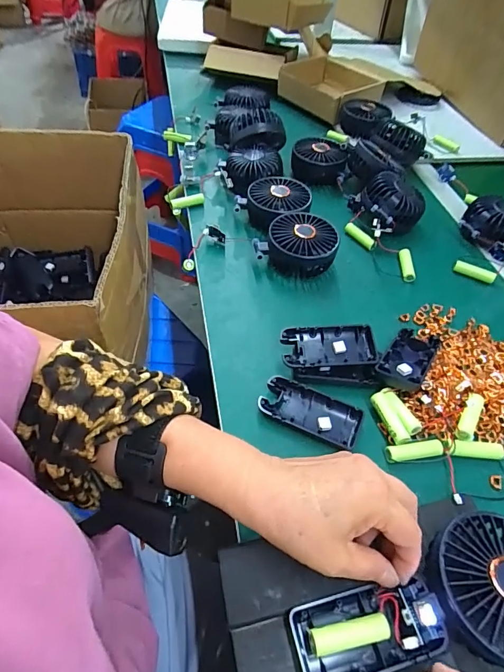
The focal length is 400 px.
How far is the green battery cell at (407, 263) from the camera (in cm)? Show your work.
Edges: (402, 248), (410, 282)
Real span ≈ 4.5 cm
Span in pixels = √((410 − 402)² + (282 − 248)²) = 35 px
Depth = focal length × real span / span in pixels = 400 × 4.5 / 35 = 51.4 cm
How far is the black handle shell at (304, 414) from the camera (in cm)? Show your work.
Edges: (259, 397), (355, 439)
Real span ≈ 9.9 cm
Span in pixels = √((355 − 259)² + (439 − 397)²) = 105 px
Depth = focal length × real span / span in pixels = 400 × 9.9 / 105 = 37.7 cm
